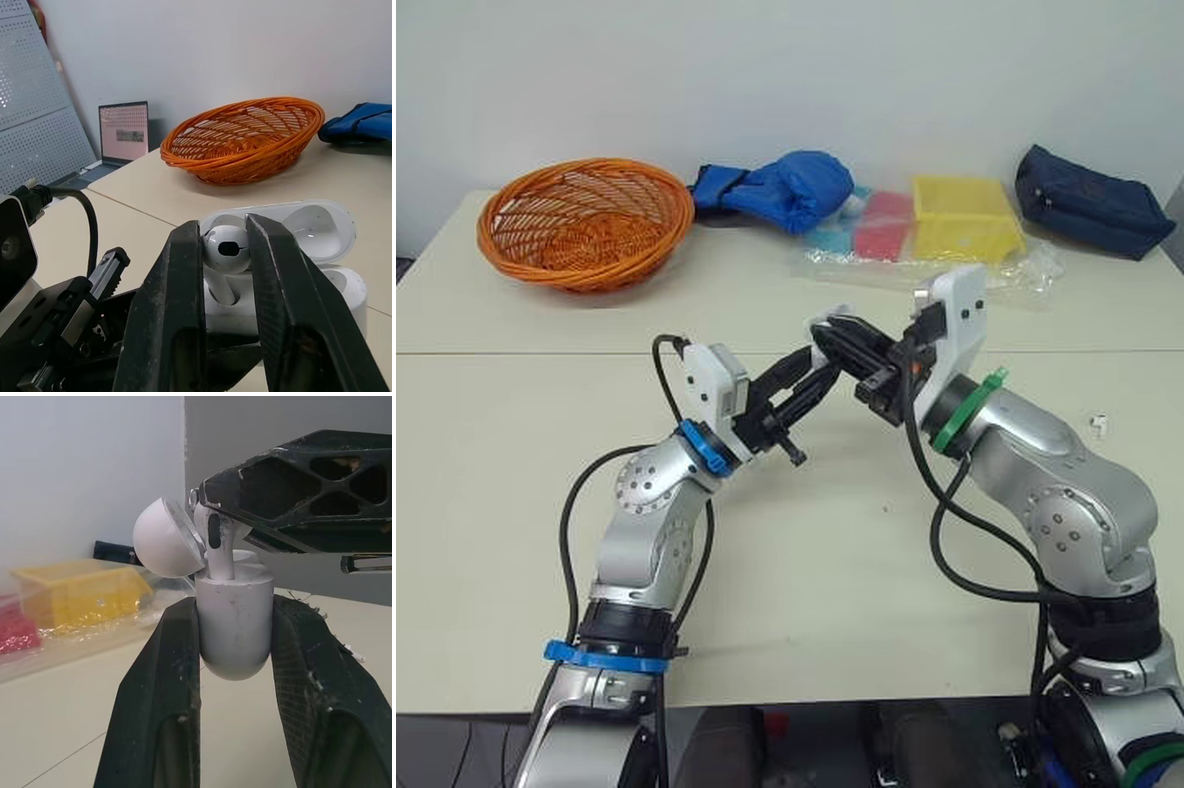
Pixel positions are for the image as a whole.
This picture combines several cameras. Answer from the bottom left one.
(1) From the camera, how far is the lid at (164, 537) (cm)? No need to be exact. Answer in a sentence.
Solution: The picture puts the lid at (164, 537) at a depth of 8 centimetres.
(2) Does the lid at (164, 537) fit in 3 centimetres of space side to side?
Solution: Yes.
